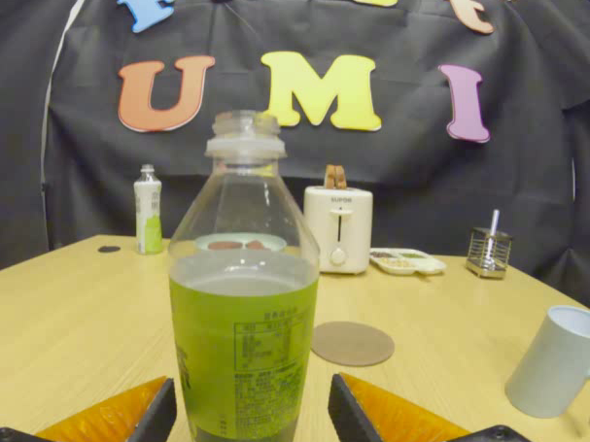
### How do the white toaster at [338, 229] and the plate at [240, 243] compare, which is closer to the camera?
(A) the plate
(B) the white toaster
A

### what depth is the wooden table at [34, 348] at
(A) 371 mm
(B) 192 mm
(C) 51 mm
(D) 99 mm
B

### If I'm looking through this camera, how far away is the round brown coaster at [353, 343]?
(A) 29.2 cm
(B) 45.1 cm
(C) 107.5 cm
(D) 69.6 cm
A

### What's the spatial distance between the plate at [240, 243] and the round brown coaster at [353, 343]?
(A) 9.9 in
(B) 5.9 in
A

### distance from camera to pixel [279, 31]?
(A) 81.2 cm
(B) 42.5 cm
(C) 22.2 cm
A

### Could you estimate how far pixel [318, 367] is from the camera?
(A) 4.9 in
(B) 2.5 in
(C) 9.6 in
C

